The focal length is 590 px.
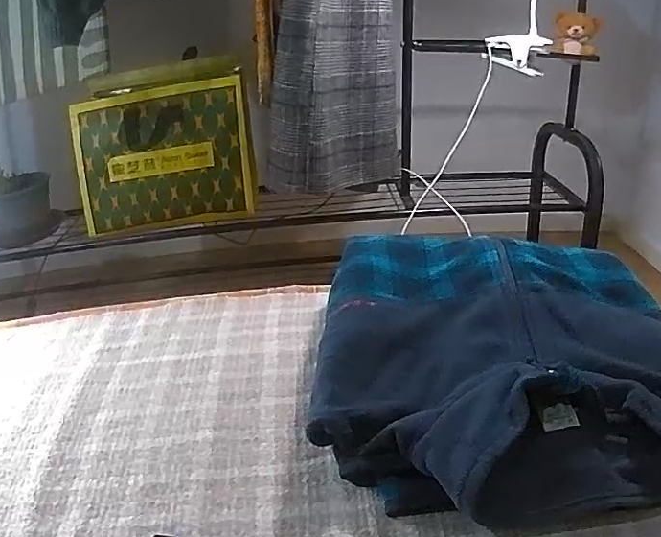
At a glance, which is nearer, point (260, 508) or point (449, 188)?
point (260, 508)

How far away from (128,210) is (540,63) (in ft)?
3.510

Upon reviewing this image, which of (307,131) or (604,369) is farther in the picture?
(307,131)

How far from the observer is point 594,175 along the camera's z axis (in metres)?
1.034

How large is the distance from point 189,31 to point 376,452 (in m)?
1.065

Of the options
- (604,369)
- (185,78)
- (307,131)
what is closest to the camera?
(604,369)

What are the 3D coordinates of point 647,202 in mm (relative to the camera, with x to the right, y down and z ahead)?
(857, -208, 1449)

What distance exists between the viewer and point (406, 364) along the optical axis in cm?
42.6

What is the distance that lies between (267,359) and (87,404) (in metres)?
0.168

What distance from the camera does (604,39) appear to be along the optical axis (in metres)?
1.373

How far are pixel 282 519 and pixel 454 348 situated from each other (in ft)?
0.600

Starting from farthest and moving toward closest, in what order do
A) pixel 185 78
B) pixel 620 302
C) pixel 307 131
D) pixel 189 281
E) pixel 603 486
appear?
1. pixel 189 281
2. pixel 185 78
3. pixel 307 131
4. pixel 620 302
5. pixel 603 486

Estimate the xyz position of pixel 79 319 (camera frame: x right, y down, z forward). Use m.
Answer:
(-0.283, 0.047, 0.616)

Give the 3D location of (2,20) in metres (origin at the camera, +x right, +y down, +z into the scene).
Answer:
(-0.648, -0.497, 0.941)

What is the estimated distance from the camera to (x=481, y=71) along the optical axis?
1440 millimetres

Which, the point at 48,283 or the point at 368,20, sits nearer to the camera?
the point at 368,20

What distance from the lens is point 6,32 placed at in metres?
0.951

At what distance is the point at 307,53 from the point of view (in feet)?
2.763

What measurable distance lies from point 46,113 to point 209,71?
1.136 feet

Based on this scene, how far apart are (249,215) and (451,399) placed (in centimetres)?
76.6

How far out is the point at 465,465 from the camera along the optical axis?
1.048ft

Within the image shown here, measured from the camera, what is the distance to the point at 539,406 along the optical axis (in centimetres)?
36.2

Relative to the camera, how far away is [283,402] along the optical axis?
46.3 cm
